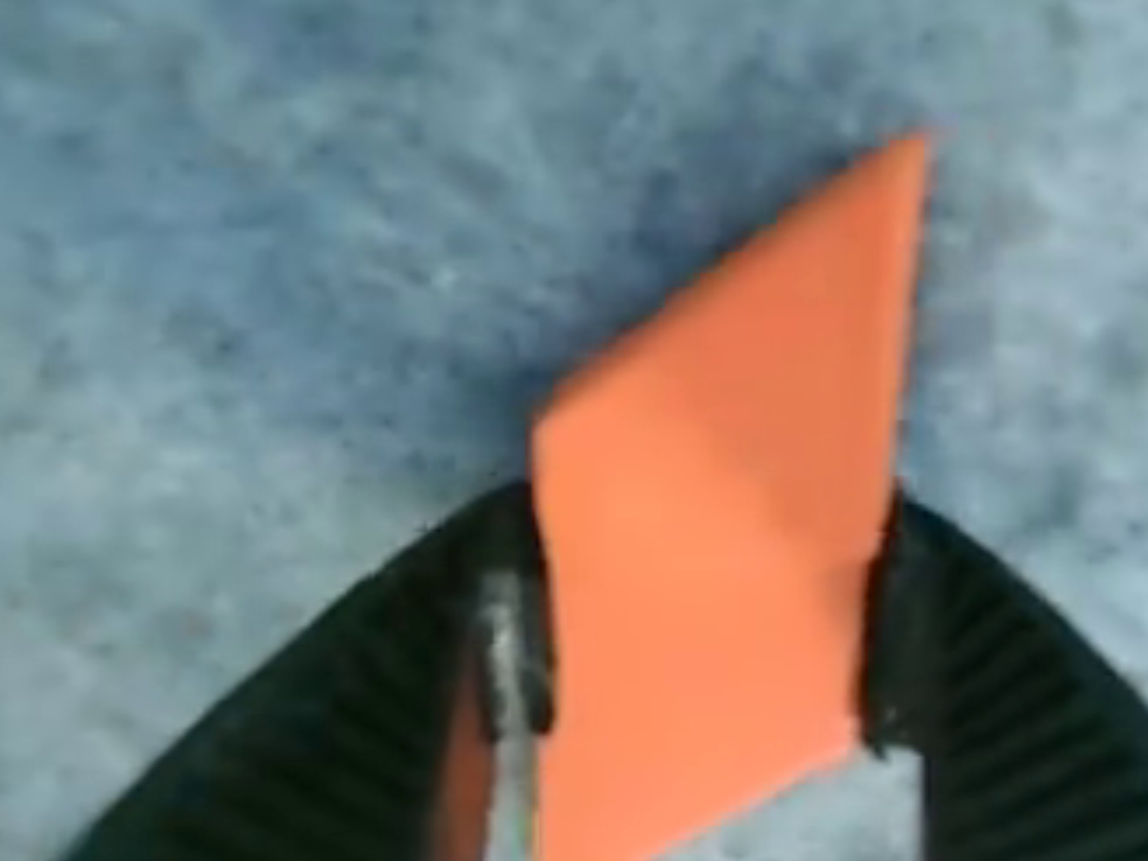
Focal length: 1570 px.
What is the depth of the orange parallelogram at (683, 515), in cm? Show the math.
Real size ~ 2.5 cm
Opposite edges: (534, 498), (885, 538)
Size in the image = sqrt((885 - 534)**2 + (538 - 498)**2) = 353 px
Depth = focal length * real size / size in the image = 1570 * 2.5 / 353 = 11.1 cm
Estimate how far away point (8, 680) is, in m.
0.131
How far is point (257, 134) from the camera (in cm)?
10.9
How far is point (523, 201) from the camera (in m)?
0.110
